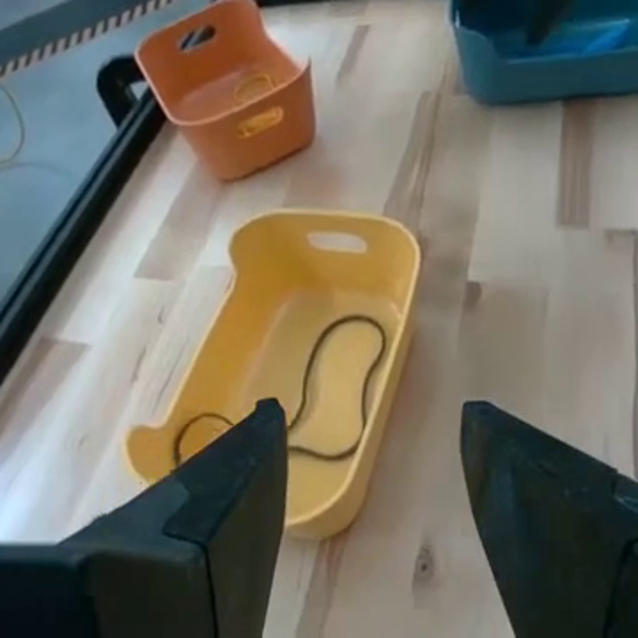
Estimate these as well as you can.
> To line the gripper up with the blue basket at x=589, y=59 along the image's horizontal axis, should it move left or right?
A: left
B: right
B: right
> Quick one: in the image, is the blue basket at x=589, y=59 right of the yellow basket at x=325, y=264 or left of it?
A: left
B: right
B: right
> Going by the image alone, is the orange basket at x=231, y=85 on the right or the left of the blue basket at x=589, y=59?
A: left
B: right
A: left
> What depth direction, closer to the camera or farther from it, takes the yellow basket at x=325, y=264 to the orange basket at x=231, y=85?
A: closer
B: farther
B: farther
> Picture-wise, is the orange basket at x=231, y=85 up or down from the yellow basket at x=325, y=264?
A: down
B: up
B: up
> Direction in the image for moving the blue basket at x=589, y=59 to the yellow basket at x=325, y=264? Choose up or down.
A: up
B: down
B: down
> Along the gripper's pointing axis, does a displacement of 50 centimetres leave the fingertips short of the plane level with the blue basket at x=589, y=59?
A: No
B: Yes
A: No
